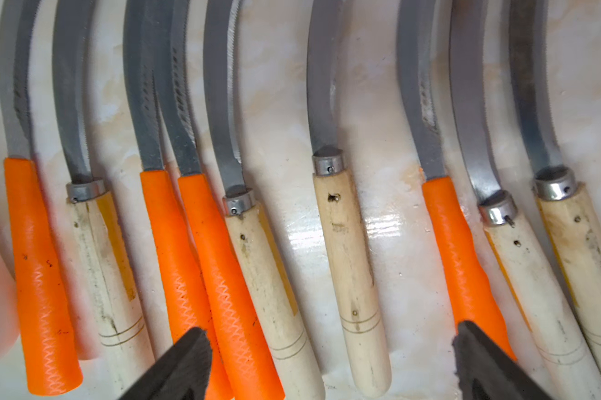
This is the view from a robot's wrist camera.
Question: Suppose a robot drags the orange handle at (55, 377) a little to the left. Relative to the image, is that toward the centre or away from the centre?
Answer: away from the centre

Question: To retreat from the orange handle, should a gripper at the image's centre head left or right in the picture?
Answer: right

